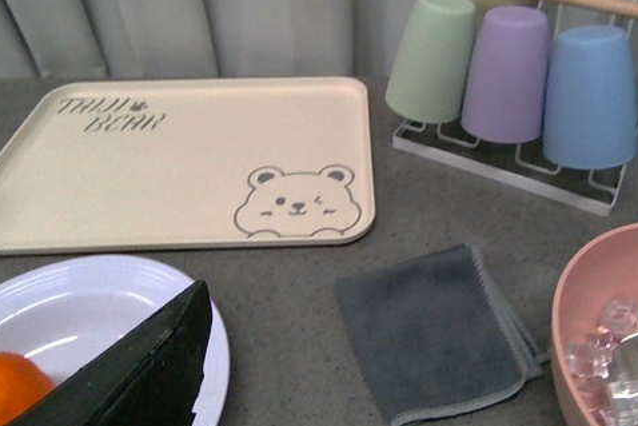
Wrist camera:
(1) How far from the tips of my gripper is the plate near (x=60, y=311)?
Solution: ~39 cm
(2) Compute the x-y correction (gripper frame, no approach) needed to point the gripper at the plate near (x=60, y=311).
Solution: 25 cm left, 22 cm down
